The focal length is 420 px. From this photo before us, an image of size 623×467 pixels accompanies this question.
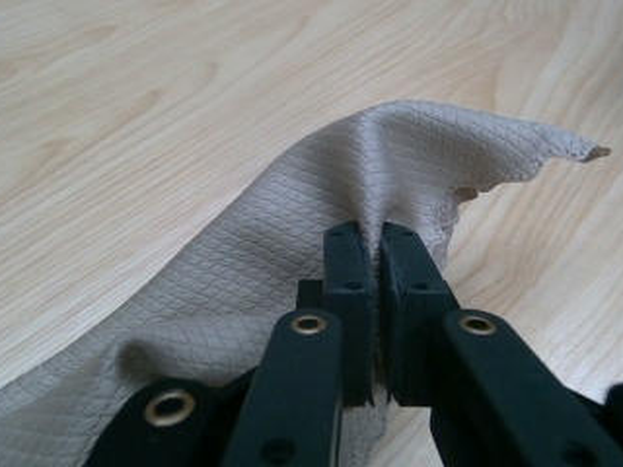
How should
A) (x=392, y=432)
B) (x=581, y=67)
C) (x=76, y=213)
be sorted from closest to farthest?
(x=392, y=432) < (x=76, y=213) < (x=581, y=67)

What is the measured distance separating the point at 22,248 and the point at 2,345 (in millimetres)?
36

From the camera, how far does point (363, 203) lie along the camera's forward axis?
114 millimetres

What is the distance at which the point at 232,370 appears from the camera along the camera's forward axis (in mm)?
117

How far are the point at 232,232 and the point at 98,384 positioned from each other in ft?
0.184

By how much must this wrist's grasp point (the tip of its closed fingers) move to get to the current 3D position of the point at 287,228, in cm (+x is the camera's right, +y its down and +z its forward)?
(-2.1, -0.9, 1.8)

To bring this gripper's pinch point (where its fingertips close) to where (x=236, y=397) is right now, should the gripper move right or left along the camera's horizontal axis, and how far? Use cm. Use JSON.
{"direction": "left", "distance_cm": 2.5}

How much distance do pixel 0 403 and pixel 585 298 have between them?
0.628 feet

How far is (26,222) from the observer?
0.530 ft

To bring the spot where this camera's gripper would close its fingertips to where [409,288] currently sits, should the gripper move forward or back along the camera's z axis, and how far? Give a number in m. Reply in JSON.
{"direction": "back", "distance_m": 0.035}

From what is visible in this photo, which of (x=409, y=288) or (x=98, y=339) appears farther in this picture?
(x=98, y=339)

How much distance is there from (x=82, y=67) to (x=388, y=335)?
8.08 inches

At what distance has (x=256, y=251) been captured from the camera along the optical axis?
13.5cm

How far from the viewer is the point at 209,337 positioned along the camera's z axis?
0.397 ft

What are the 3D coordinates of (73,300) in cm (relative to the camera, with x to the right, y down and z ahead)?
(-8.1, 2.3, 14.6)

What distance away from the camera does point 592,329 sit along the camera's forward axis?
5.90 inches

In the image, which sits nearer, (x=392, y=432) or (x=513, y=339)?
(x=513, y=339)

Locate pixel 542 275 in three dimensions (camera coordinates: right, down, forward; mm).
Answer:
(90, 16, 161)

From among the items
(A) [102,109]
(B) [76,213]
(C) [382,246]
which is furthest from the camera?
(A) [102,109]

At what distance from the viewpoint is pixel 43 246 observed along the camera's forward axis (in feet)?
0.514

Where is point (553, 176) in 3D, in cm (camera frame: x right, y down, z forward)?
(11.1, -2.6, 18.8)

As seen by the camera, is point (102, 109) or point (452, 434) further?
point (102, 109)

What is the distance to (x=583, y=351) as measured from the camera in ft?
0.478

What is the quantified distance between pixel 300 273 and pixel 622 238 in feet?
0.459

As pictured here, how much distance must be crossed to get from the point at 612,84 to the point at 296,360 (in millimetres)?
256

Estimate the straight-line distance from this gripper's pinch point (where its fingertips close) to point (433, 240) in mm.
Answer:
31

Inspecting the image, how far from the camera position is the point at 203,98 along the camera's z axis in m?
0.202
